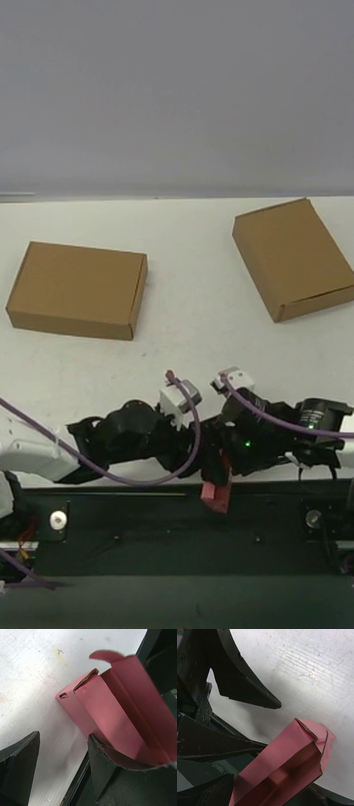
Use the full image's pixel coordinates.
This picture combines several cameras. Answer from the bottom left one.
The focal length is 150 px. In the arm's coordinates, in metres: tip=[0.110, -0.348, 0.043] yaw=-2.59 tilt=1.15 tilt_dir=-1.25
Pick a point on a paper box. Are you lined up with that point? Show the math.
Paper box: at (124, 721)
Spot straight below the gripper: (53, 737)
Offset right in the image ~ 0.030 m
Offset up in the image ~ 0.009 m
Image right, in the arm's axes = (cos(yaw), sin(yaw)) = (cos(-2.59), sin(-2.59)) = (-0.852, -0.524)
Image up, in the arm's axes = (-sin(yaw), cos(yaw)) = (0.524, -0.852)
Move = offset right * image right + offset up * image up = 0.030 * (-0.852, -0.524) + 0.009 * (0.524, -0.852) = (-0.021, -0.023) m
New position = tip + move = (0.110, -0.348) + (-0.021, -0.023) = (0.089, -0.371) m
Length of the move = sqrt((-0.021)**2 + (-0.023)**2) = 0.031 m
Lined up (within 0.02 m)? 0.031 >= 0.02, so no
